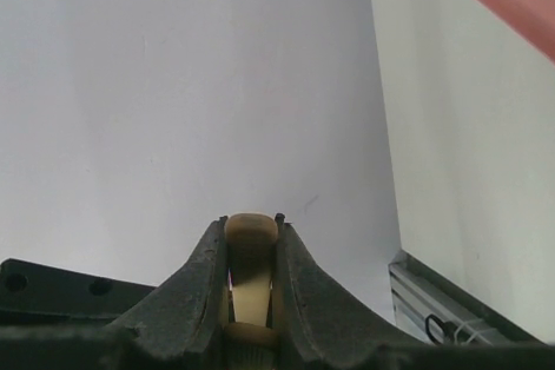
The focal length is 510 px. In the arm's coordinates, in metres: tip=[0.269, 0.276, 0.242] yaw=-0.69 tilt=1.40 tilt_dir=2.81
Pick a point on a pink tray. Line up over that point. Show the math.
Pink tray: at (543, 5)
Spot straight below the gripper: right of the picture
Gap right in the picture ≈ -0.154 m
Gap up in the picture ≈ -0.153 m
Picture right, in the arm's axes = (cos(yaw), sin(yaw)) = (cos(-0.69), sin(-0.69)) = (0.771, -0.637)
Picture up, in the arm's axes = (-sin(yaw), cos(yaw)) = (0.637, 0.771)
Move = gap right × picture right + gap up × picture up = -0.154 × (0.771, -0.637) + (-0.153) × (0.637, 0.771) = (-0.216, -0.020) m
Goal = tip + move = (0.269, 0.276) + (-0.216, -0.020) = (0.053, 0.256) m
Distance to move = √((-0.216)² + (-0.020)²) = 0.217 m
Lined up already (within 0.02 m)? 0.217 ≥ 0.02, so no
